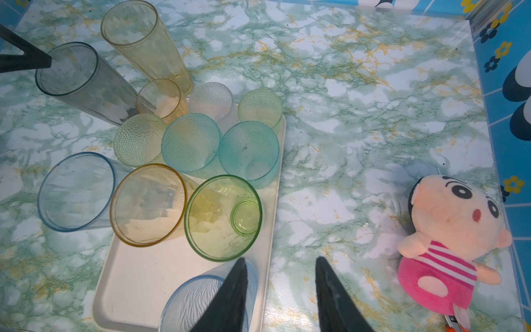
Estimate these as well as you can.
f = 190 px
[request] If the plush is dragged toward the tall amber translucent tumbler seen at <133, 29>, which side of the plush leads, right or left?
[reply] left
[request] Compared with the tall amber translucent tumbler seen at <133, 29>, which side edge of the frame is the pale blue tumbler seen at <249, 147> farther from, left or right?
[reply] left
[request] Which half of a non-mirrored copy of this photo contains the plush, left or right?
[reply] right
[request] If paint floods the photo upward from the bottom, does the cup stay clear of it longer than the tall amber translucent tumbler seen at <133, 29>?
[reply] no
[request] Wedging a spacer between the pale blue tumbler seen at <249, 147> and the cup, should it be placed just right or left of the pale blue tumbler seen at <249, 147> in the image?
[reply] left
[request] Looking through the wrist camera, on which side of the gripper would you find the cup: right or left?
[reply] left
